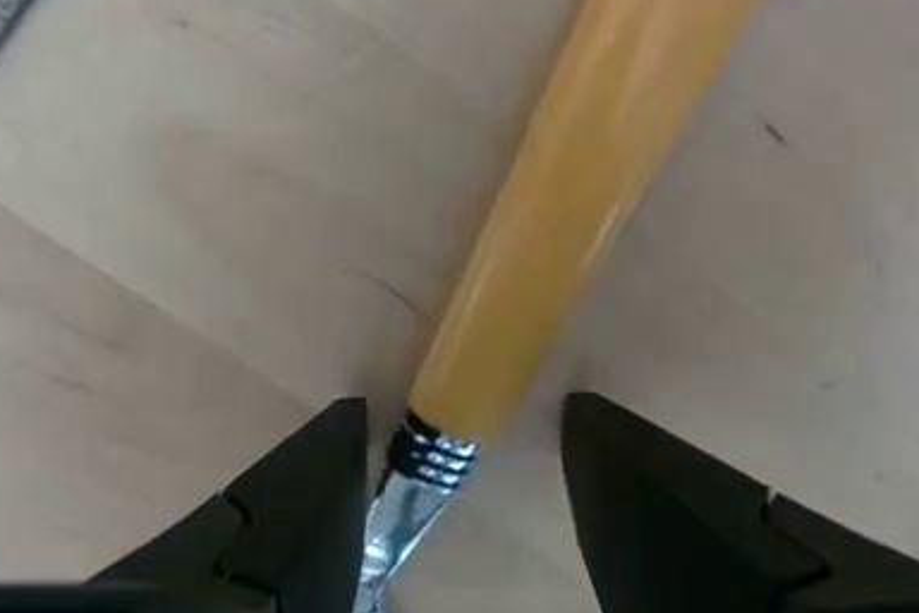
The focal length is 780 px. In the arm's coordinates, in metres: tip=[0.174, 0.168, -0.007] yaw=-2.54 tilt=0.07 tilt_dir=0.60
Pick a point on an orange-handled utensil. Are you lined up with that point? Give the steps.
Orange-handled utensil: pixel (625, 96)
Going straight down, the gripper lands at: (462, 424)
Gap right in the image ~ 0.016 m
Gap up in the image ~ 0.046 m
Image right, in the arm's axes = (cos(yaw), sin(yaw)) = (cos(-2.54), sin(-2.54)) = (-0.824, -0.566)
Image up, in the arm's axes = (-sin(yaw), cos(yaw)) = (0.566, -0.824)
Move = gap right * image right + gap up * image up = 0.016 * (-0.824, -0.566) + 0.046 * (0.566, -0.824) = (0.013, -0.047) m
Target = tip + move = (0.174, 0.168) + (0.013, -0.047) = (0.187, 0.121) m
Distance to move = sqrt(0.013**2 + (-0.047)**2) = 0.049 m
Lined up (within 0.02 m)? 0.049 >= 0.02, so no
